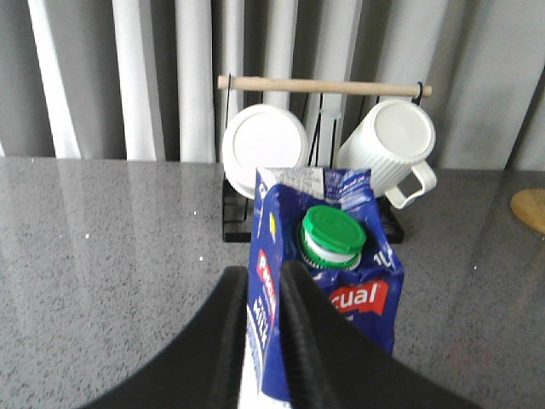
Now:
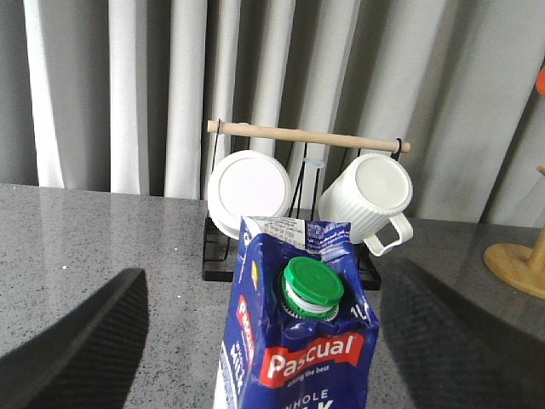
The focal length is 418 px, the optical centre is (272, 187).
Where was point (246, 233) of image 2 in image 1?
[262, 184]
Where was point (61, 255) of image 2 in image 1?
[83, 224]
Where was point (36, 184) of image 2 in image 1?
[53, 155]
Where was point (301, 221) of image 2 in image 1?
[319, 170]
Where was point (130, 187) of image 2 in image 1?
[146, 154]
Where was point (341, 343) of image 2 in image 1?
[364, 292]
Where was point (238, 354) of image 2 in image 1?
[260, 309]
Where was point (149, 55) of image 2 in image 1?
[152, 14]
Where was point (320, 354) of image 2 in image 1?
[344, 303]
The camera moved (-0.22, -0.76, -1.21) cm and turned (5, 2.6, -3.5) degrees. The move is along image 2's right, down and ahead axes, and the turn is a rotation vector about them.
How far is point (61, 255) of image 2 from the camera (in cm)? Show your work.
Same point in image 1: (83, 224)
Lens distortion: small
Without the rotation = (83, 224) rotated by (-5, -2.6, 3.5) degrees = (54, 250)
Parallax in x = 54 - 61 = -7 px, too small to triangulate
Depth ≈ 50.9 cm
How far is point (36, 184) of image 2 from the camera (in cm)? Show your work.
Same point in image 1: (53, 155)
Lens distortion: small
Without the rotation = (53, 155) rotated by (-5, -2.6, 3.5) degrees = (31, 177)
Parallax in y = 177 - 184 = -7 px, too small to triangulate
Depth ≈ 69.1 cm
